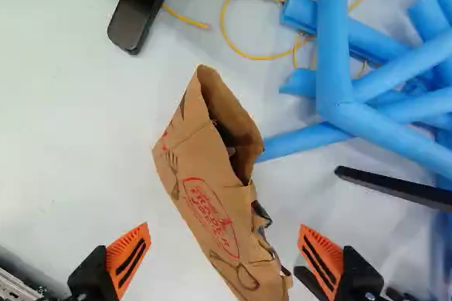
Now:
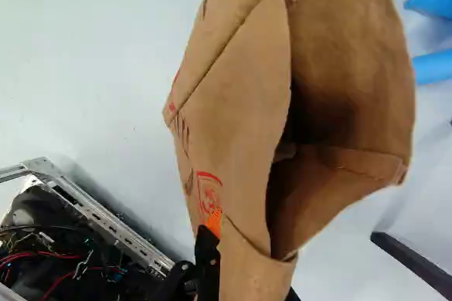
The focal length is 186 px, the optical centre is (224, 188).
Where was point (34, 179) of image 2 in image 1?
out of view
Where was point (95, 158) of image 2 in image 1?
[12, 233]
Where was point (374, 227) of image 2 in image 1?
[295, 263]
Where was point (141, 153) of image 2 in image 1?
[62, 223]
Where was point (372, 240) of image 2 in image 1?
[295, 275]
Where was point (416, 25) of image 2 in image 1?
[291, 103]
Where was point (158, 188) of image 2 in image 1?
[83, 255]
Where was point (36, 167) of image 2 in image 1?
out of view
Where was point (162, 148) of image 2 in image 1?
[84, 217]
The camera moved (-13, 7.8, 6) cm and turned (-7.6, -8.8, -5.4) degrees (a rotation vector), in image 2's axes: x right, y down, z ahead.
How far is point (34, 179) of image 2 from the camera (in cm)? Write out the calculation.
In image 1: out of view, so can't triangulate
Depth by eye ~ 42.4 cm
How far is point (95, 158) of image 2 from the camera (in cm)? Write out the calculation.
In image 1: (12, 233)
Lens distortion: too large to triangulate
Depth by eye ~ 47.9 cm
